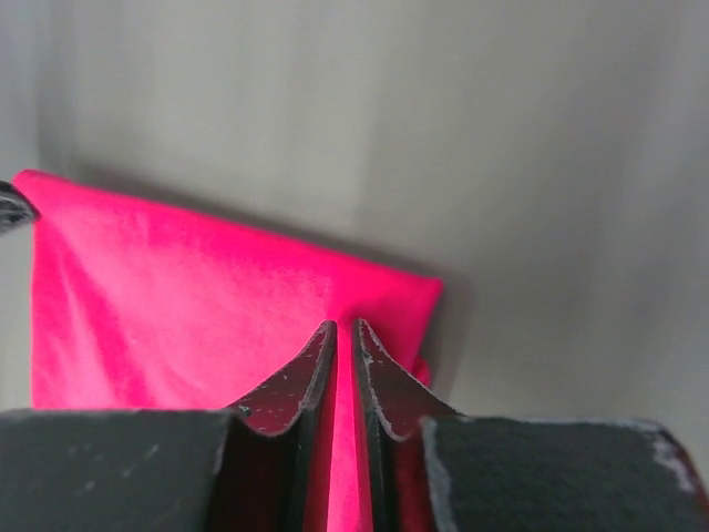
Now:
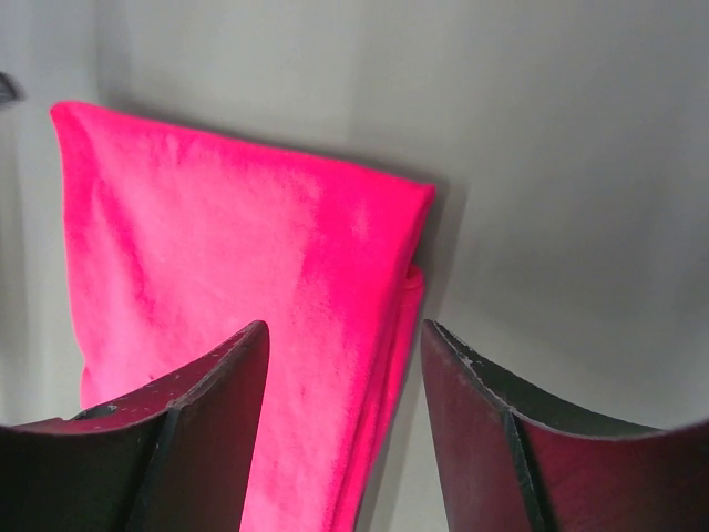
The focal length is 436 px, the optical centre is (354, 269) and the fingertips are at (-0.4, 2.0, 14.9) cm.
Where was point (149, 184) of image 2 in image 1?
[118, 264]
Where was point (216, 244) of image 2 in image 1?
[193, 332]
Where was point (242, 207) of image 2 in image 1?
[223, 296]
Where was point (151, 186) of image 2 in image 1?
[120, 266]
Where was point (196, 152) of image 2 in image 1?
[171, 231]
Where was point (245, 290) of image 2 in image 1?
[230, 382]
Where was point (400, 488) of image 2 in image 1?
out of view
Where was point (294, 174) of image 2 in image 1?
[284, 264]
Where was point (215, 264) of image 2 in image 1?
[192, 352]
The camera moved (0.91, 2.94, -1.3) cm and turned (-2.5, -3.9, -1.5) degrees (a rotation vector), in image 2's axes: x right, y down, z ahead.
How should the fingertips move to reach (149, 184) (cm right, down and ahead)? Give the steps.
In image 1: (118, 264)
Lens distortion: small
Corrected for the turn = (118, 264) rotated by (2.5, 3.9, 1.5) degrees = (155, 240)
Disparity in y = 240 - 184 = 56 px
Pixels from centre = 240 - 269 = -29 px
Depth = (focal length * move down - pixels from centre * move ahead) / disparity = (436 * 2.94 - (-29) * (-1.3)) / 56 = (1281.84 - 37.7) / 56 = 1244.14 / 56 = 22.2 cm
Right of the camera = (x - centre x) * depth / focal length = (149 - 354) * 22.2 / 436 = -10.4 cm
Down from the camera = (y - centre y) * depth / focal length = (184 - 269) * 22.2 / 436 = -4.3 cm
From the fingertips = (right, down, depth) - fingertips = (-10.4, -4.3, 22.2) - (-0.4, 2.0, 14.9) = (-10.0, -6.3, 7.3) cm
Between the fingers? no
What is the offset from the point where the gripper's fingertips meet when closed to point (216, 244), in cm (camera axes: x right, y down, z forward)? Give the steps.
In image 1: (193, 332)
Lens distortion: small
Corrected for the turn = (193, 332) rotated by (2.5, 3.9, 1.5) degrees = (225, 308)
Disparity in y = 308 - 244 = 64 px
Pixels from centre = 308 - 269 = 39 px
Depth = (focal length * move down - pixels from centre * move ahead) / disparity = (436 * 2.94 - 39 * (-1.3)) / 64 = (1281.84 - (-50.7)) / 64 = 1332.54 / 64 = 20.8 cm
Right of the camera = (x - centre x) * depth / focal length = (216 - 354) * 20.8 / 436 = -6.6 cm
Down from the camera = (y - centre y) * depth / focal length = (244 - 269) * 20.8 / 436 = -1.2 cm
From the fingertips = (right, down, depth) - fingertips = (-6.6, -1.2, 20.8) - (-0.4, 2.0, 14.9) = (-6.2, -3.2, 5.9) cm
Between the fingers? no
